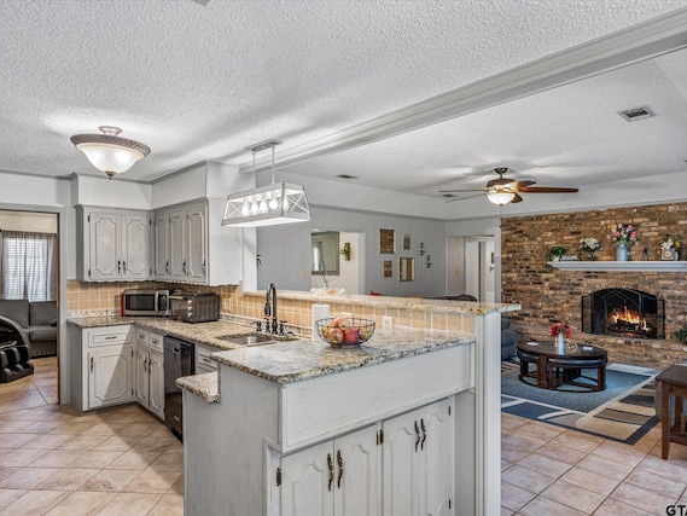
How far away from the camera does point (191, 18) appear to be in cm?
179

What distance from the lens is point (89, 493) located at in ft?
9.79

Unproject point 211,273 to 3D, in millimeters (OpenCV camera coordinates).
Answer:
(-1233, 147, 4252)

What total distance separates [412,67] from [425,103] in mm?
491

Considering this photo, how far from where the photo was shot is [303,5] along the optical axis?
5.61 ft

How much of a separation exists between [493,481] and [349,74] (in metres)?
2.34

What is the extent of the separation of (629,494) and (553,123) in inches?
105

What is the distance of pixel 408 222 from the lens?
25.7 ft

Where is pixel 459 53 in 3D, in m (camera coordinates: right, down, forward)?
(0.54, -0.95, 2.13)

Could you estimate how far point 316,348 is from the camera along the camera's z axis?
2.31 meters

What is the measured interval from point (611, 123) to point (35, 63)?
12.7ft

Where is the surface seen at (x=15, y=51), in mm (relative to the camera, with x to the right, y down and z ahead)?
(-1477, -928, 2029)

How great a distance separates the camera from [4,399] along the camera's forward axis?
16.3 ft

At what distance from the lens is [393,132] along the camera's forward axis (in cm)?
301

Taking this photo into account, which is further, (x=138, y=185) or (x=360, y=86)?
(x=138, y=185)

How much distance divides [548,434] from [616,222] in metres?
3.96

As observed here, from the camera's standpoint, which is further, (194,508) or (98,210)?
(98,210)

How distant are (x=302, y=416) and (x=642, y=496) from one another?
253 centimetres

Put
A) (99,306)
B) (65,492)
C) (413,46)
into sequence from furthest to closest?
(99,306)
(65,492)
(413,46)

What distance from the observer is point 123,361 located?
464 cm

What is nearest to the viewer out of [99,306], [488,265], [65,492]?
[65,492]

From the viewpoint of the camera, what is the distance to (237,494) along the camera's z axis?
1993mm

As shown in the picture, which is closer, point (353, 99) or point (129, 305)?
point (353, 99)
